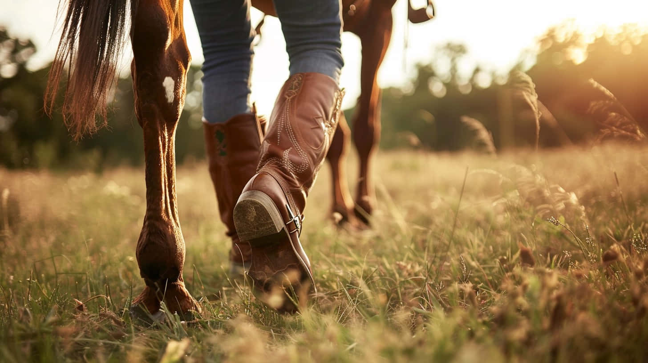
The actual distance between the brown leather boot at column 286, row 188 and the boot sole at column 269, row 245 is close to 10.3 cm.
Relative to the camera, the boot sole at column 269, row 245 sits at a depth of 87.1 cm.
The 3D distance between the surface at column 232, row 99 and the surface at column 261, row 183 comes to 34.3 cm.
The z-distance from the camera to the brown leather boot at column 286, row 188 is 89.9 cm.
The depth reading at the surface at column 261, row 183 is 85.8 cm.
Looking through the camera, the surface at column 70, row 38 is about 86.6 cm away.
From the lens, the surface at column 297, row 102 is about 95.8 cm away.
